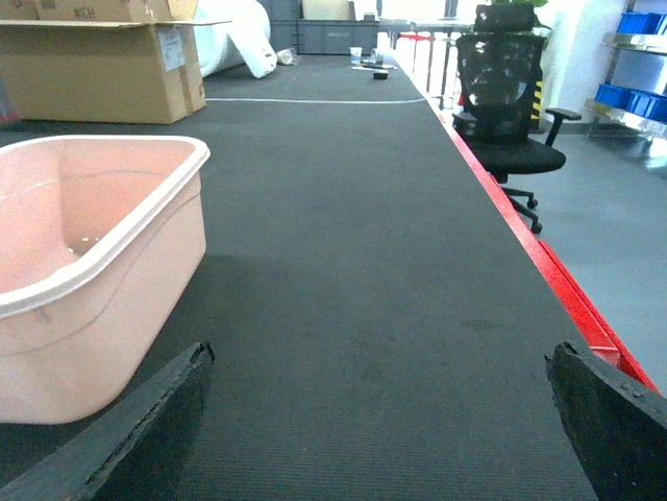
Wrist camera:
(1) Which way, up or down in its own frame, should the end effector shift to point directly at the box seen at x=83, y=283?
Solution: down
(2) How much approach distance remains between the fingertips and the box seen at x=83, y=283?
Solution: 13.7 cm
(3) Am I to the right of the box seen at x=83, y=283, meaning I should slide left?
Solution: yes
